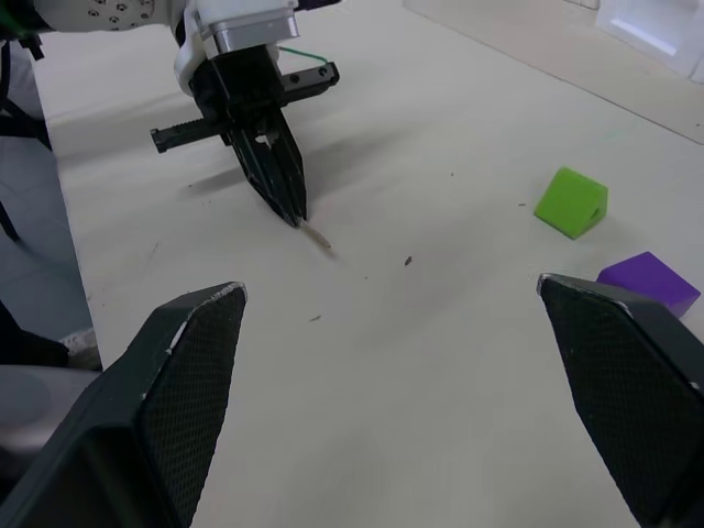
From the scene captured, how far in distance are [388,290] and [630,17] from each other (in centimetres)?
41.4

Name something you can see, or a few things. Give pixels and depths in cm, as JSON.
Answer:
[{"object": "light green block", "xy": [570, 202], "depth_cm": 24.4}]

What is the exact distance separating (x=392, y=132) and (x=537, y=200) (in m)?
0.12

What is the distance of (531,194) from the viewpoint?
27.7 cm

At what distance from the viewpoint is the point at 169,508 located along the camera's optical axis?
0.06 metres

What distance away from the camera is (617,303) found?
7.4 centimetres

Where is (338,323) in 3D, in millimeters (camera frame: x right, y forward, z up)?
(-7, 217, -32)

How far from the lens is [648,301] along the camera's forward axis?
74mm

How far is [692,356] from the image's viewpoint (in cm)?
6.3

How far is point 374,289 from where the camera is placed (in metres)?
0.23

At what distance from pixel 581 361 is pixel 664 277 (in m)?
0.14

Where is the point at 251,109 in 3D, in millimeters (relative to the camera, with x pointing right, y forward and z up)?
(-61, 260, 92)

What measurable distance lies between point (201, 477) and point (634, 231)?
268 millimetres

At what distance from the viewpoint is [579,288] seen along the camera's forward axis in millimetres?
86

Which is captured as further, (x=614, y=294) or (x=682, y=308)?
(x=682, y=308)

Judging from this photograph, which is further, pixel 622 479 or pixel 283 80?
pixel 283 80

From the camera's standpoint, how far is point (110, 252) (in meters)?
0.27

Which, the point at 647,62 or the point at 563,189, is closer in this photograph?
the point at 563,189
